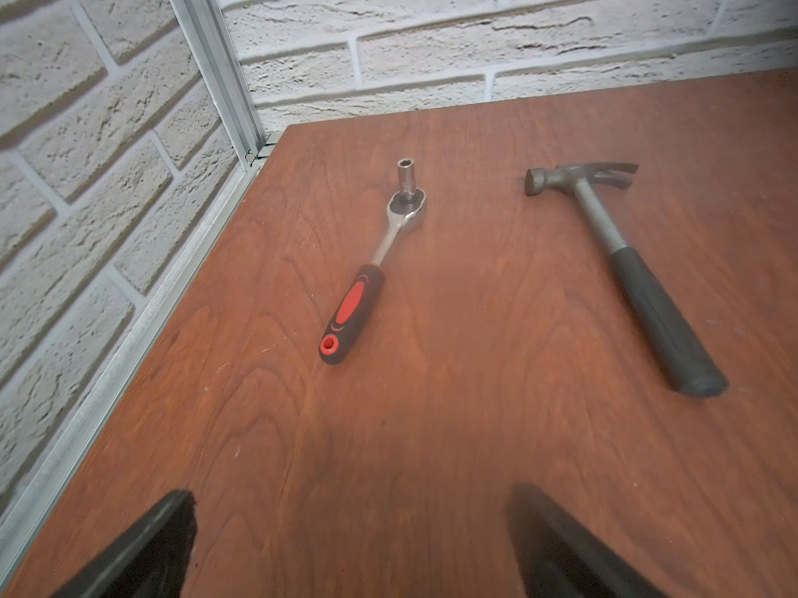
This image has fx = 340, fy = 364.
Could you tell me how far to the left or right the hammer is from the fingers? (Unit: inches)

6 in right

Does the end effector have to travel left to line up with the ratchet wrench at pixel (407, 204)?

no

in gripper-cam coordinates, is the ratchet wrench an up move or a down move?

up

